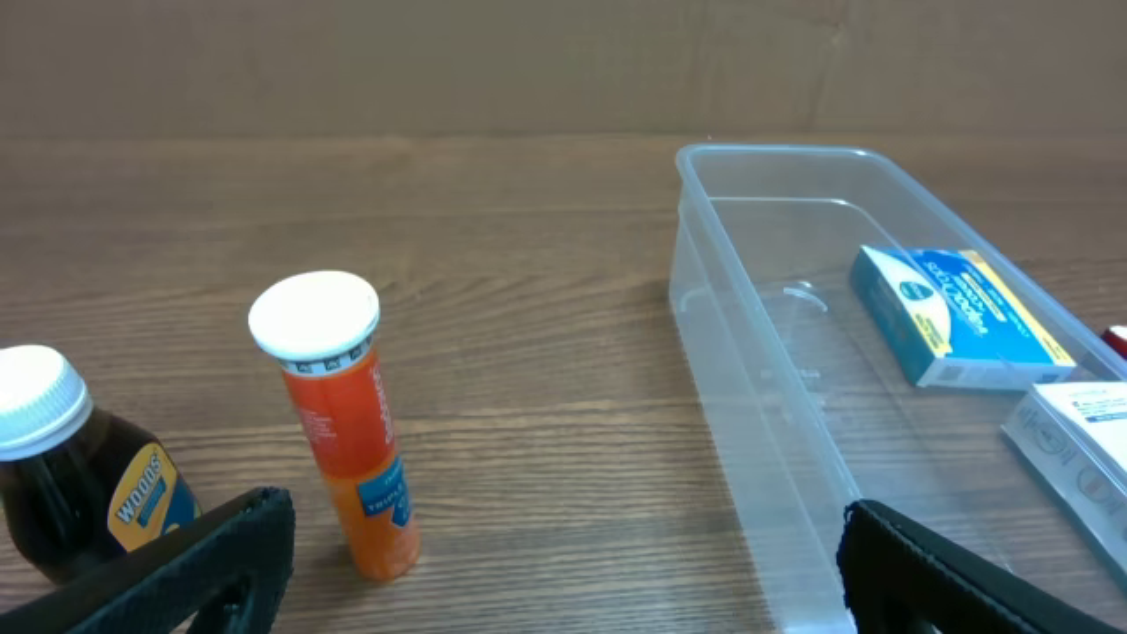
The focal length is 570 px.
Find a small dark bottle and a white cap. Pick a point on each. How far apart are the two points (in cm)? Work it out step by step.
Small dark bottle: at (95, 492), depth ≈ 17.9 cm
White cap: at (44, 397), depth ≈ 16.1 cm
Difference across the image ≈ 3.3 cm
Depth difference = 17.9 − 16.1 = 1.8 cm
Distance = √(difference across the image² + depth difference²) = √(3.3² + 1.8²) = 3.8 cm
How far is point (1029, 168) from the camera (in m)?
0.595
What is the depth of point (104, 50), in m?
0.490
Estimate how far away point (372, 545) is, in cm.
21.7
